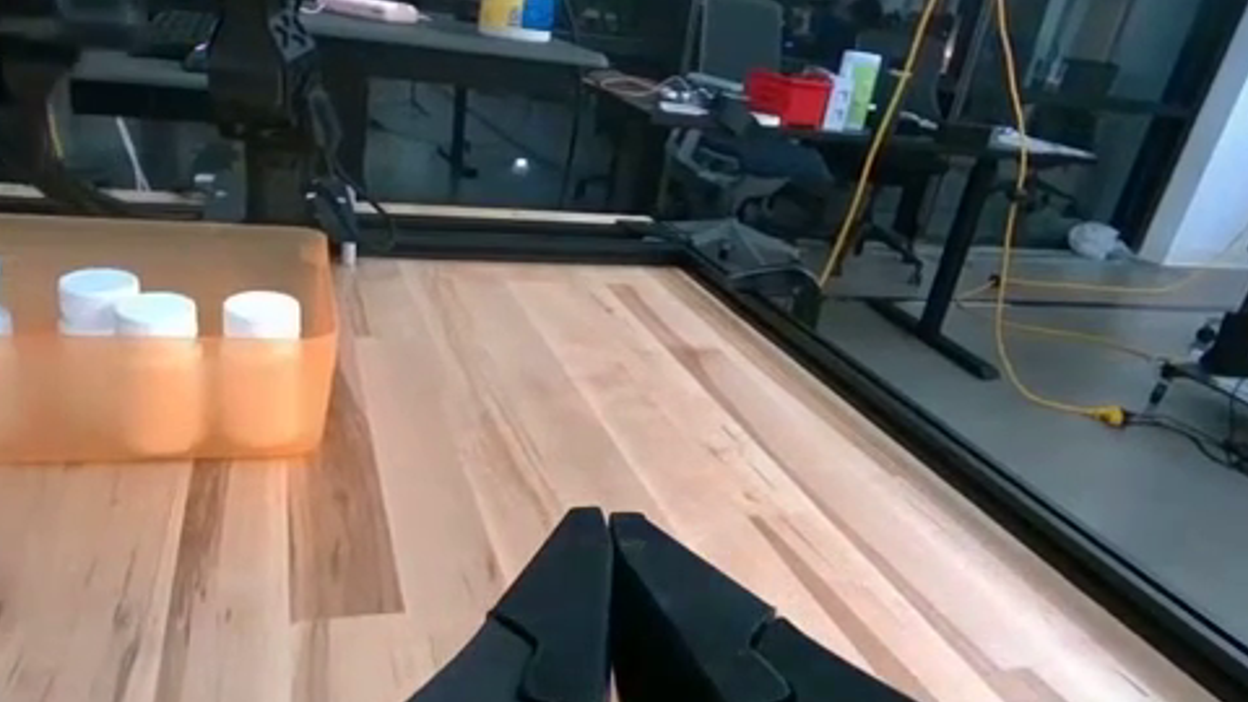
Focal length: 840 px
Which half of the picture (right or left) would you mask so that the bottle at pixel <258, 378> stays visible? -> right
Turning the photo upside down by flipping it top to bottom, on which side would the bottle at pixel <258, 378> appear, left or right? -> left
